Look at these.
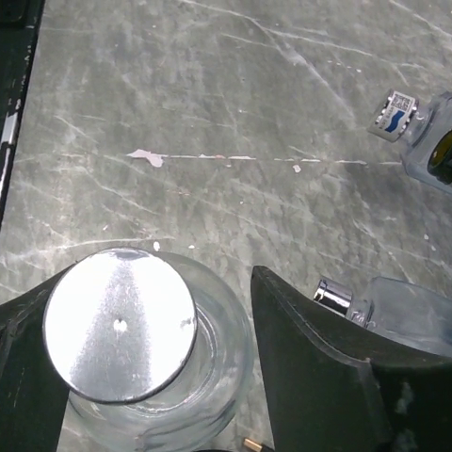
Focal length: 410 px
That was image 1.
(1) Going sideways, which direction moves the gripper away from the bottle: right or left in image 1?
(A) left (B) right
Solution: (A)
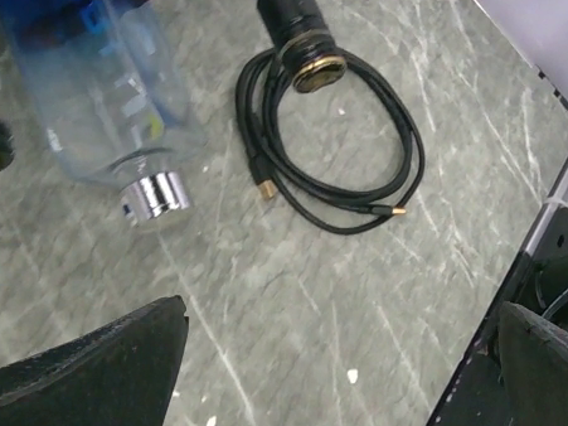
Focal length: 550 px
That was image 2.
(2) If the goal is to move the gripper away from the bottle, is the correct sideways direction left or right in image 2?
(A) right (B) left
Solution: (A)
